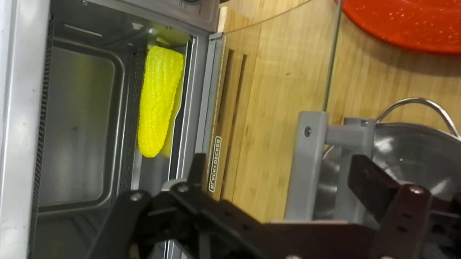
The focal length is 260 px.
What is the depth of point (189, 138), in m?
0.33
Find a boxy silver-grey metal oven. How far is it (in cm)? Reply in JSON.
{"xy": [77, 115], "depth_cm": 46.8}
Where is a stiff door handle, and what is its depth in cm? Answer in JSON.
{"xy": [352, 147], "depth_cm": 18.7}
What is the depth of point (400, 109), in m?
0.22
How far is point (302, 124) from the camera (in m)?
0.18
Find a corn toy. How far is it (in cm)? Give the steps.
Location: (158, 104)
Edge pixels: (151, 157), (167, 48)
Apparent span = sqrt((167 - 151)^2 + (157 - 48)^2) = 110 px
Real span ≈ 15.9 cm
Distance = focal length * real span / apparent span = 260 * 15.9 / 110 = 37.6 cm
